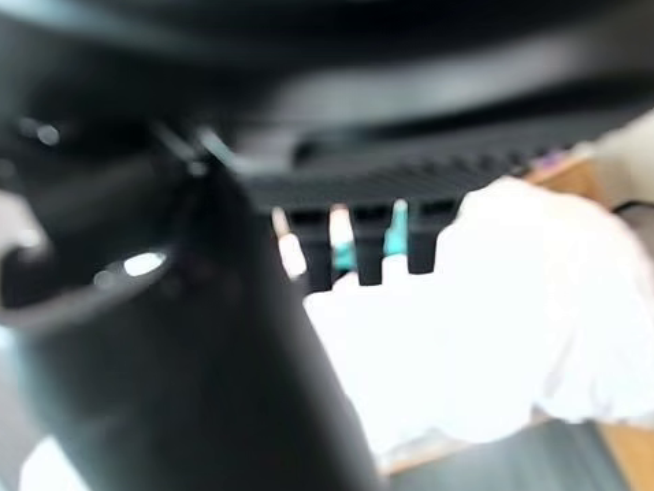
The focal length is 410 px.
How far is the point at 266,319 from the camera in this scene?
7.0 centimetres

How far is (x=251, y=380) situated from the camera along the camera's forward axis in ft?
0.225

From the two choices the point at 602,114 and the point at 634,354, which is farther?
the point at 634,354

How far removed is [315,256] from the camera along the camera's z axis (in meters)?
0.127

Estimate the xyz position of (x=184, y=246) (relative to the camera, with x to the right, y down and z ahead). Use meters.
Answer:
(-0.021, 0.000, 0.063)

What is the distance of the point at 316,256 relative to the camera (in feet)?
0.417

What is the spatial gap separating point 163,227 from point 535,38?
2.25 inches

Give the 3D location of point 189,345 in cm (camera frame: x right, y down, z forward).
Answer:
(-2.0, 1.5, 6.4)

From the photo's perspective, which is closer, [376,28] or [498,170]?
[376,28]

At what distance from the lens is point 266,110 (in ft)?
0.188

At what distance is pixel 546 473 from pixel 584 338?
59.4cm

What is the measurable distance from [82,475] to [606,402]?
69.6 centimetres

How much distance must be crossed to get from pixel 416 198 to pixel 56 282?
0.064m

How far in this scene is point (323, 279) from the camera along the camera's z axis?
0.443ft

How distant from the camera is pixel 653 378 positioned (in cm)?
54.8

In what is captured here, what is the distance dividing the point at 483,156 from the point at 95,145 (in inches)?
2.31

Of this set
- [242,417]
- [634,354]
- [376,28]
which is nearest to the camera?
[376,28]

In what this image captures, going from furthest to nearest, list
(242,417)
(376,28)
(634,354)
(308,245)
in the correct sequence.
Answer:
(634,354) > (308,245) > (242,417) > (376,28)

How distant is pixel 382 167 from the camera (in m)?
0.070

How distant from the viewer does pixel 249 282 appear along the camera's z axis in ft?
0.224

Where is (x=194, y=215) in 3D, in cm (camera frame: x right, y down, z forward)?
(-2.0, -0.5, 6.4)

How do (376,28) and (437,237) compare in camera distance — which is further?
(437,237)
